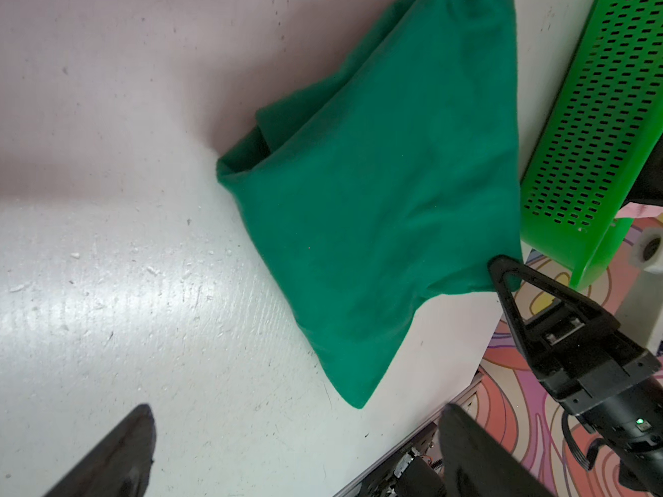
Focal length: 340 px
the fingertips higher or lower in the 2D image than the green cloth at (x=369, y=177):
Lower.
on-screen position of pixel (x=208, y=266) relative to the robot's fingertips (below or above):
Above.
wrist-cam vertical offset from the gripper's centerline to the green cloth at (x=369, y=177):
Up: 3.1 centimetres.
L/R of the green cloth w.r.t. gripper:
Right.
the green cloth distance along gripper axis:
11.5 centimetres.
